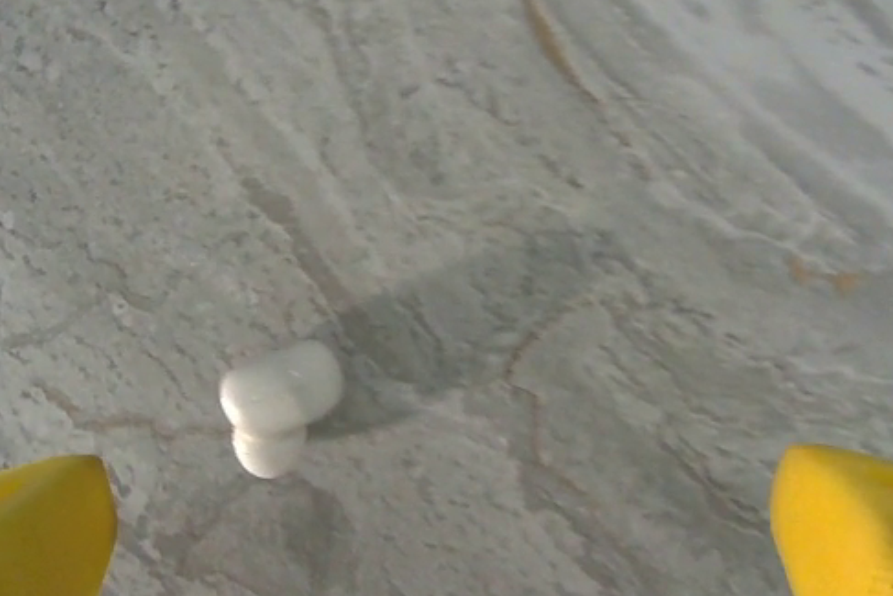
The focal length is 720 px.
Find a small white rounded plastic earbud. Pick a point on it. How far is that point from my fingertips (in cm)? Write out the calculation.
Where the fingertips would meet: at (443, 486), depth ≈ 9.3 cm
Small white rounded plastic earbud: at (292, 387), depth ≈ 12.3 cm
Ahead = object depth - fingertip depth = 12.3 - 9.3 = 3.0 cm
Right of the fingertips ≈ -2.5 cm
Down from the fingertips ≈ -0.6 cm
Straight-line distance = √(ahead² + right² + down²) = √(3.0² + (-2.5)² + (-0.6)²) = 4.0 cm
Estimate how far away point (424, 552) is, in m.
0.136
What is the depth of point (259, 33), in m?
0.126
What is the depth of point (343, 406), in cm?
13.4
